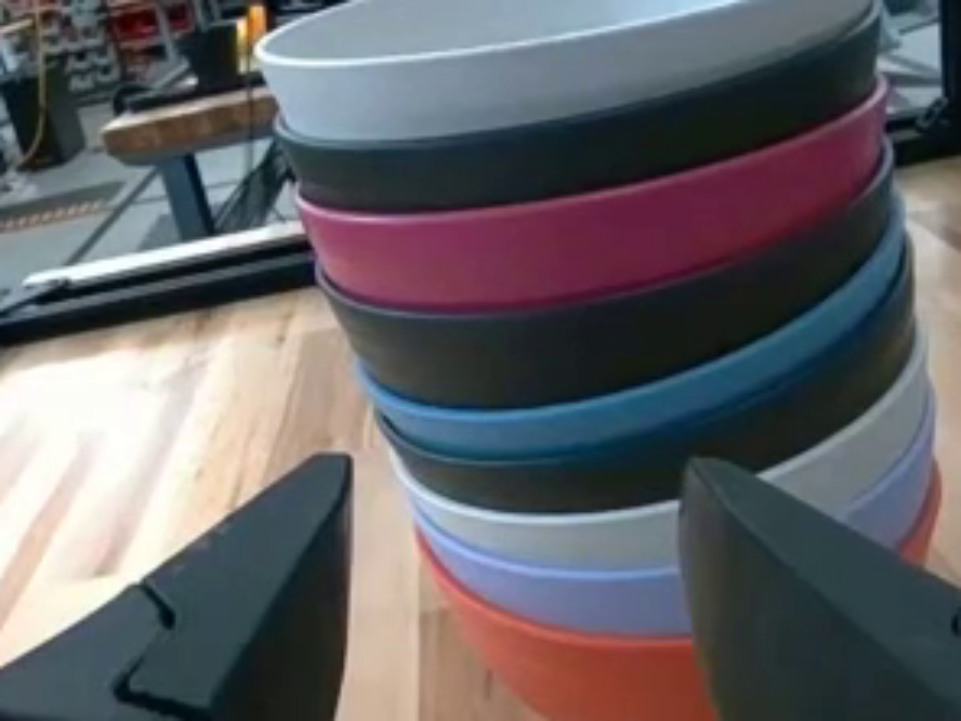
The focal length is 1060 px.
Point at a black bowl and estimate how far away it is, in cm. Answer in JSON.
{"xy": [556, 157], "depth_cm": 20.3}
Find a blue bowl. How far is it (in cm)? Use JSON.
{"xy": [485, 433], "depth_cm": 24.2}
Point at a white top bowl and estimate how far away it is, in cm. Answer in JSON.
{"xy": [413, 63], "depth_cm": 20.1}
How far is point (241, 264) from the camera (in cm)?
81.7
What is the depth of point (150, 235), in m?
4.461
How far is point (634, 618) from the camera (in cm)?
25.2
